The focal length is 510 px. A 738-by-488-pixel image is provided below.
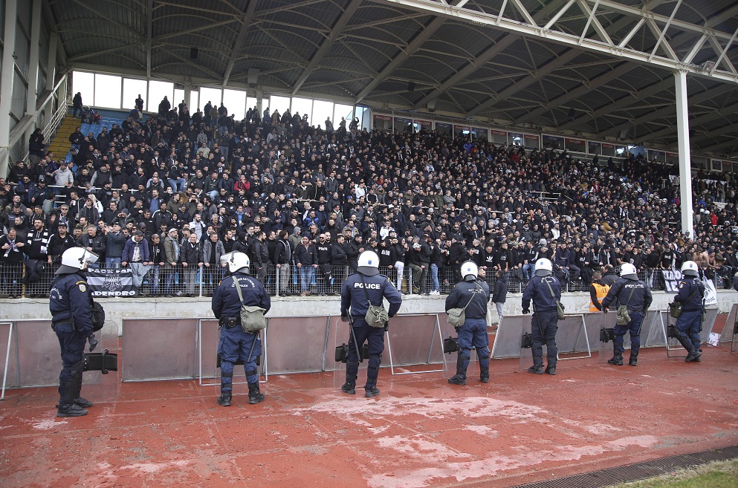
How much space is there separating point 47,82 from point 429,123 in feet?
64.8

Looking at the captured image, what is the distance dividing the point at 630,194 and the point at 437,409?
25793 mm

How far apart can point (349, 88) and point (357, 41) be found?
5.36 m

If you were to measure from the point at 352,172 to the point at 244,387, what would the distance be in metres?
13.7

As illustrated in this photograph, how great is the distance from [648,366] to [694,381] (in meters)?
1.47

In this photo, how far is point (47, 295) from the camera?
1170 centimetres

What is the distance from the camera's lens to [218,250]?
515 inches

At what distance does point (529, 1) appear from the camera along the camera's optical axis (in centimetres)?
2064

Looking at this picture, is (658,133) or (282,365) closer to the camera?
(282,365)

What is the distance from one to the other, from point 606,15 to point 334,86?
13666mm

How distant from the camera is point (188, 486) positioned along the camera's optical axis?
420cm

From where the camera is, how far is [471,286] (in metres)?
8.66

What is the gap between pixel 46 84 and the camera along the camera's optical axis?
21453 mm

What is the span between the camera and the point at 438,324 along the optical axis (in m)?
9.93

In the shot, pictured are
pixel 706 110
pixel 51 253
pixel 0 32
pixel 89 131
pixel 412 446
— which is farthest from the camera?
pixel 706 110

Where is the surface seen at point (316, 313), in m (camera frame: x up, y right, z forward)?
(-1.91, -1.44, 14.20)

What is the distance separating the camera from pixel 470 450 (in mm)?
5137

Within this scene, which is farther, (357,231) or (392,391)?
(357,231)

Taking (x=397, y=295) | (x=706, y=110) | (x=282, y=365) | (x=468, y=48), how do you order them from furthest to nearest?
(x=706, y=110) → (x=468, y=48) → (x=282, y=365) → (x=397, y=295)

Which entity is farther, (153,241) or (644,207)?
(644,207)

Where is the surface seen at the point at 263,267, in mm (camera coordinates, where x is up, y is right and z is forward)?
(-610, -2708, 13211)

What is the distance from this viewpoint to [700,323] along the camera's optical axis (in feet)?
35.5

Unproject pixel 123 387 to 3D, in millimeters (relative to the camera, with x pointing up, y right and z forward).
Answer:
(-2186, -3738, 7848)
